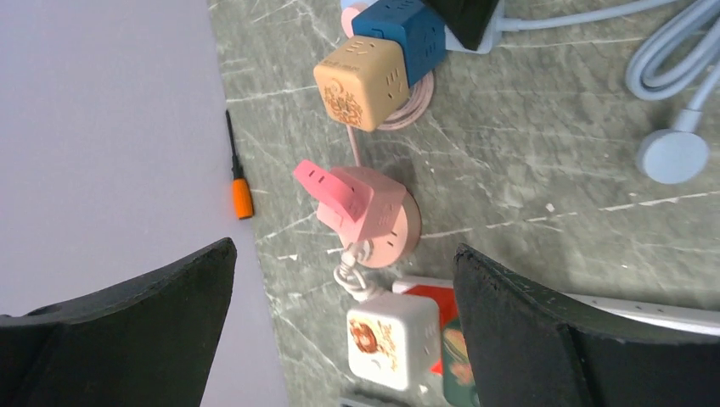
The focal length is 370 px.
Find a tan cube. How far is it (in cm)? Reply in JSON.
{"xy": [361, 76], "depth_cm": 28.3}
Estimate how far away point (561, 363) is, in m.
0.07
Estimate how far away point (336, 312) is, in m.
0.51
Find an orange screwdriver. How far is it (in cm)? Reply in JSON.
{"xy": [241, 190], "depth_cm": 58.7}
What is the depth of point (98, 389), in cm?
7.1
